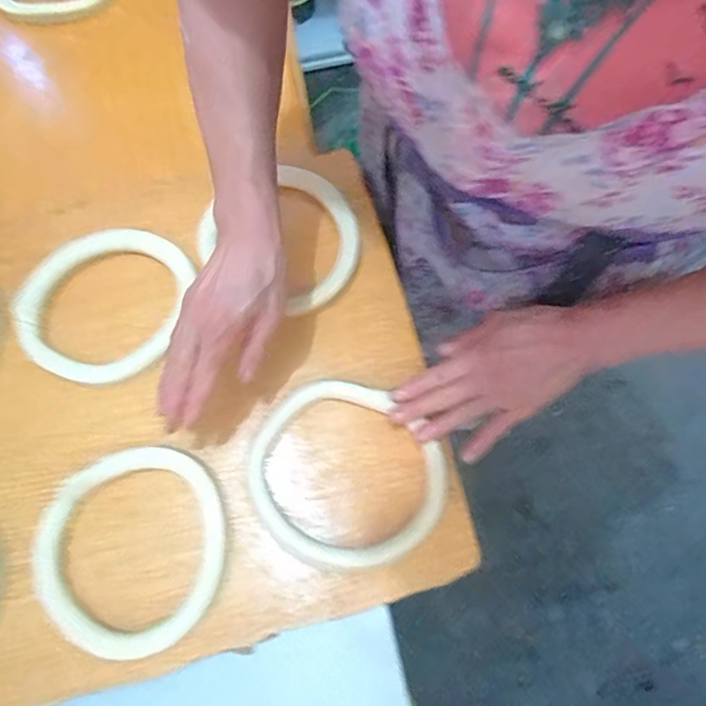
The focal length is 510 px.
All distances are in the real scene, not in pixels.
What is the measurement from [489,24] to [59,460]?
45.8 cm

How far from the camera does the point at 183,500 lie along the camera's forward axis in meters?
0.43

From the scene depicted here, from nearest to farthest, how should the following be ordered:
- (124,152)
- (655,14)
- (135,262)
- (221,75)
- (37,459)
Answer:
(655,14), (221,75), (37,459), (135,262), (124,152)

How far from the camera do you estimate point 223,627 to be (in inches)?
15.94

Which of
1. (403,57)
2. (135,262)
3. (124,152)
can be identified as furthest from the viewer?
(124,152)

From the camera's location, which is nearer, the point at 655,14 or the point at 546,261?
the point at 655,14

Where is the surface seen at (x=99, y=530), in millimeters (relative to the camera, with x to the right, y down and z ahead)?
(-212, 148, 425)

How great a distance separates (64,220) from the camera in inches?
20.91

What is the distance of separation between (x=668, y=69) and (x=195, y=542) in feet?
1.41

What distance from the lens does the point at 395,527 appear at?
41.5 cm

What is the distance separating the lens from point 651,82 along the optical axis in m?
0.20

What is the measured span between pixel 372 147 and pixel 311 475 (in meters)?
0.33

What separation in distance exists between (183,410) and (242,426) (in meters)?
0.08

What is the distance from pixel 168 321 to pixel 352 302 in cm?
17.7

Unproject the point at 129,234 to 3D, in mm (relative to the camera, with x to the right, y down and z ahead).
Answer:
(-226, -119, 513)

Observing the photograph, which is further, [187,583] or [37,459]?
[37,459]

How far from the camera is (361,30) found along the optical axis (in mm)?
250

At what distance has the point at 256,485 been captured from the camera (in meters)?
0.43

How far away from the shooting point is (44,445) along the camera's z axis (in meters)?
0.45

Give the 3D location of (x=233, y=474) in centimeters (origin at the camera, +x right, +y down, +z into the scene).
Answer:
(-10.3, 10.5, 43.7)

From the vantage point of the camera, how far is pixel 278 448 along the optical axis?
44.4 centimetres

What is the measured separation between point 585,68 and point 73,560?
0.48m
